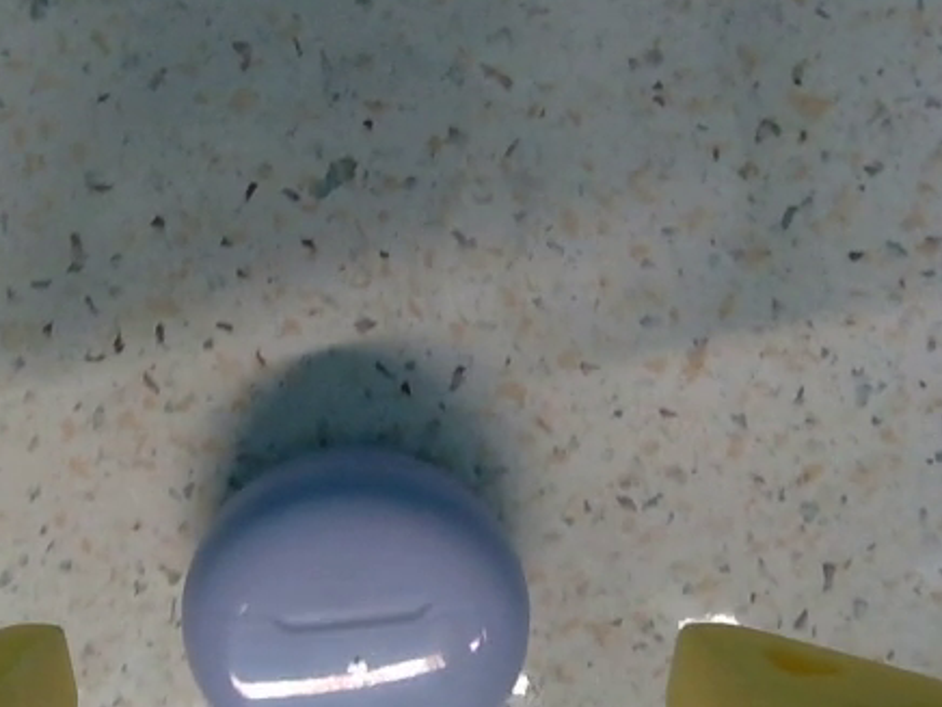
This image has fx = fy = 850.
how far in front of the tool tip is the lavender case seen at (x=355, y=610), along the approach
1.7 cm.

